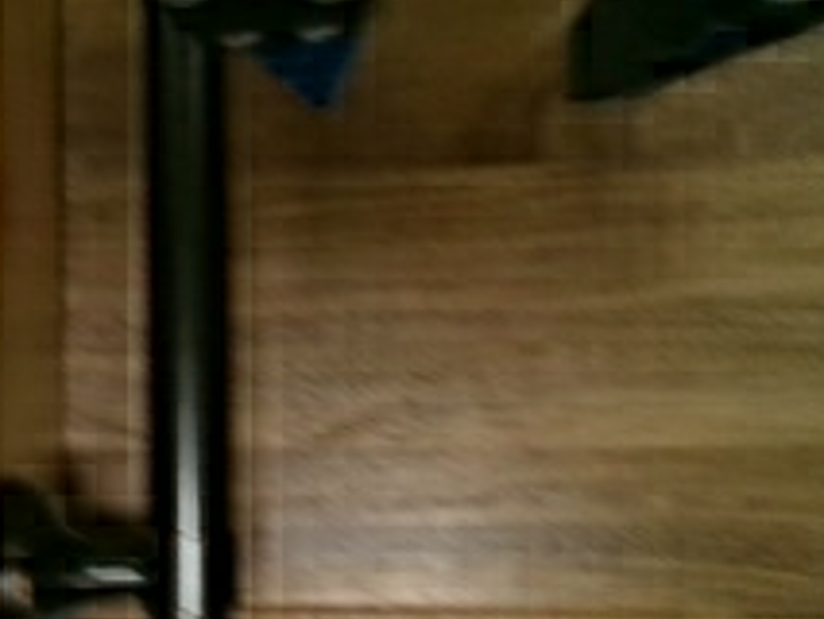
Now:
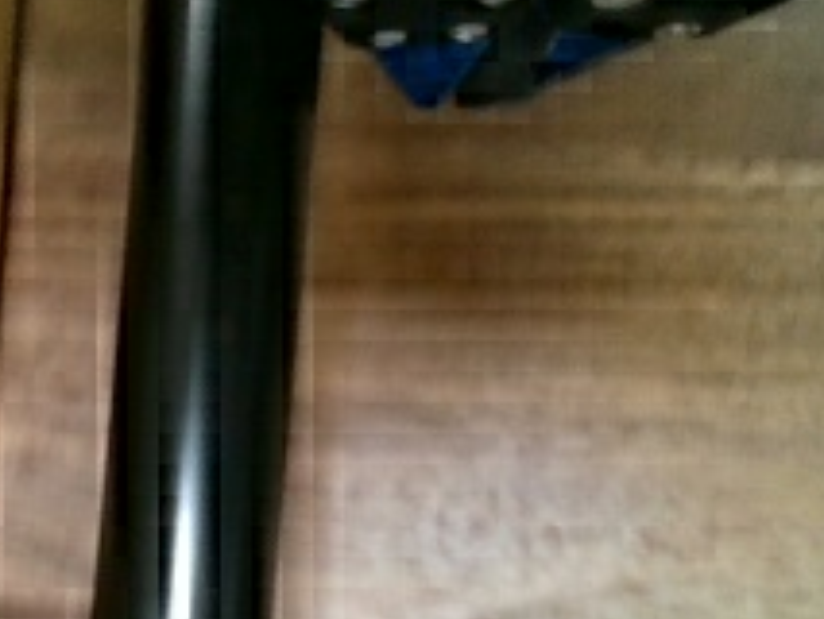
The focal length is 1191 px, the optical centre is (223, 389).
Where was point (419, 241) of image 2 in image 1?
[283, 228]
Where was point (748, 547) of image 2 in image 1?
[466, 373]
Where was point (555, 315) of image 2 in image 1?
[358, 261]
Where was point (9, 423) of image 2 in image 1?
[72, 352]
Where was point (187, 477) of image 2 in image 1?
[173, 351]
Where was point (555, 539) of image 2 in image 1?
[367, 381]
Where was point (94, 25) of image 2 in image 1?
[92, 123]
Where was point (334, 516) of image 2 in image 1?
[252, 381]
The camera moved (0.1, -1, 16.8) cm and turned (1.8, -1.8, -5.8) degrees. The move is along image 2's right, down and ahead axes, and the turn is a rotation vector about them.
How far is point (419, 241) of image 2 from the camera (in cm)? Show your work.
In image 1: (283, 228)
Lens distortion: small
With the camera's turn undone = (283, 228) rotated by (-1.8, 1.8, 5.8) degrees = (334, 274)
Disparity in x = 334 - 419 = -85 px
Pixels from centre = 334 - 223 = 111 px
Depth = (focal length * move right - pixels from centre * move ahead) / disparity = (1191 * 0.1 - 111 * 16.8) / (-85) = (119.1 - 1864.8) / (-85) = -1745.7 / (-85) = 20.5 cm
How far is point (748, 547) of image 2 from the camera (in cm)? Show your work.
In image 1: (466, 373)
Lens distortion: small
With the camera's turn undone = (466, 373) rotated by (-1.8, 1.8, 5.8) degrees = (504, 437)
Disparity in x = 504 - 748 = -244 px
Pixels from centre = 504 - 223 = 281 px
Depth = (focal length * move right - pixels from centre * move ahead) / disparity = (1191 * 0.1 - 281 * 16.8) / (-244) = (119.1 - 4720.8) / (-244) = -4601.7 / (-244) = 18.9 cm
